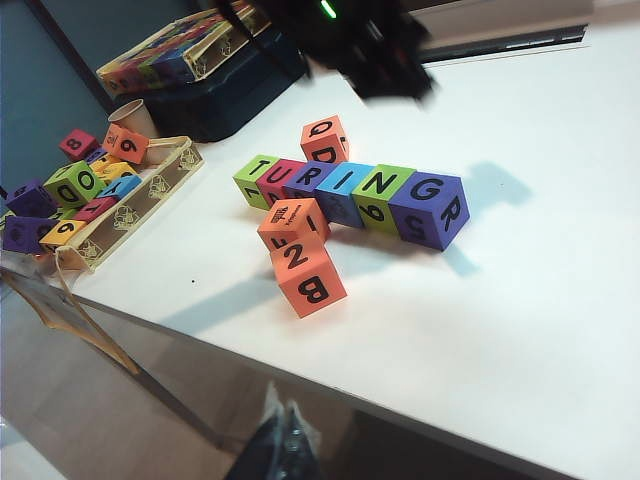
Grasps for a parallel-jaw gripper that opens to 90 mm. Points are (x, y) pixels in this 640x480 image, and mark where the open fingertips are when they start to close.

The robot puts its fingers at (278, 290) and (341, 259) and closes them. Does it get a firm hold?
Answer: Yes

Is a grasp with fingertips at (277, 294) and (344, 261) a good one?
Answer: Yes

